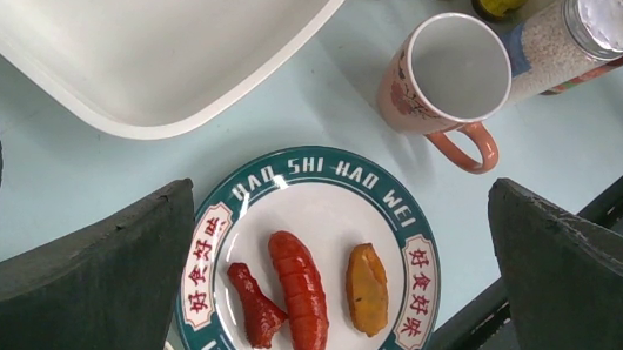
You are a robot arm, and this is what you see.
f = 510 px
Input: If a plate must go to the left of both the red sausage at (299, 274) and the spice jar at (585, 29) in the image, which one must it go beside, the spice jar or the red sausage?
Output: the red sausage
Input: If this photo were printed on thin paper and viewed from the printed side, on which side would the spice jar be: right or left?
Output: right
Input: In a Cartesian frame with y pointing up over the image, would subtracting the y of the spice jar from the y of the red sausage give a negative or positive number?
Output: negative
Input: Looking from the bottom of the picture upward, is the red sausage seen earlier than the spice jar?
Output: yes
